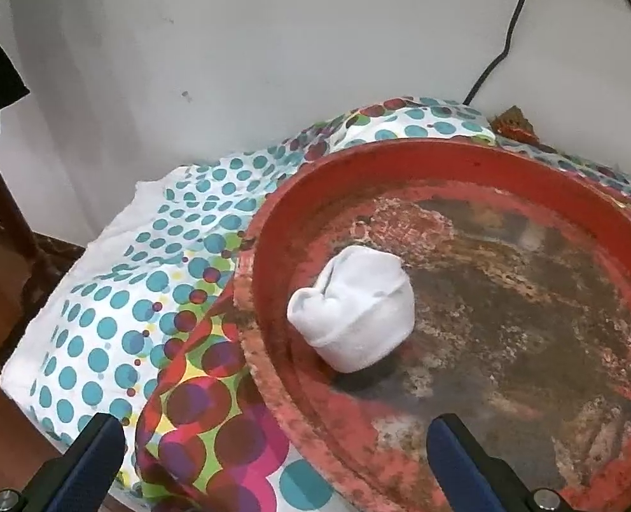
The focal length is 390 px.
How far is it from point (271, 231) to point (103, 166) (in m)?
0.767

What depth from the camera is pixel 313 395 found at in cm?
18.5

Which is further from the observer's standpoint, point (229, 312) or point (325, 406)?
point (229, 312)

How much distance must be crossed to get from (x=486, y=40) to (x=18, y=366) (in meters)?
0.683

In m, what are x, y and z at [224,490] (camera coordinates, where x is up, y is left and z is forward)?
(-0.104, 0.039, 0.149)

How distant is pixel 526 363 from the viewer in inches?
7.77

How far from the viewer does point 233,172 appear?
0.601 meters

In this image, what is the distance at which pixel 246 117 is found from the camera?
0.598 meters

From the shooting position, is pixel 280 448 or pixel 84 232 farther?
pixel 84 232

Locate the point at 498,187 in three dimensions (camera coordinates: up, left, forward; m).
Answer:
(0.067, -0.170, 0.334)

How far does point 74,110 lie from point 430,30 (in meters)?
0.745

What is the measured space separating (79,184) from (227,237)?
72.4 cm

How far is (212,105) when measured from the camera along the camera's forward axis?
0.605 m

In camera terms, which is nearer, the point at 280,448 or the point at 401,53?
the point at 280,448

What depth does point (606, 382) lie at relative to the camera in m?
0.182

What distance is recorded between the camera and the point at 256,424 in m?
0.175

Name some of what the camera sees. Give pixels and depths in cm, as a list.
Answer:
- rolled white sock (353,316): 17.2 cm

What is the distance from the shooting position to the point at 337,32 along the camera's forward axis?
460 mm
